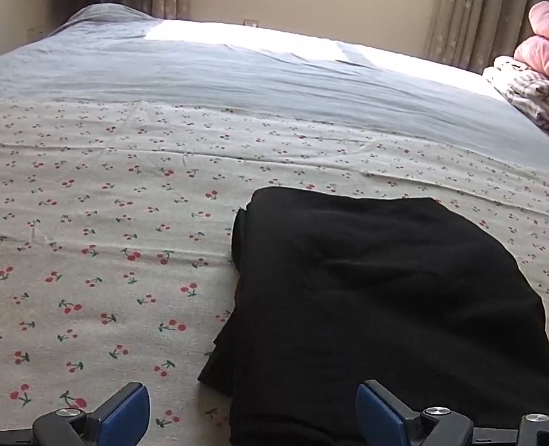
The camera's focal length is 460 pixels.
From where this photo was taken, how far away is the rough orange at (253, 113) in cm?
I don't see the rough orange anywhere in the frame.

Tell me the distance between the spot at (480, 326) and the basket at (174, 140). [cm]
I don't see any basket in this image.

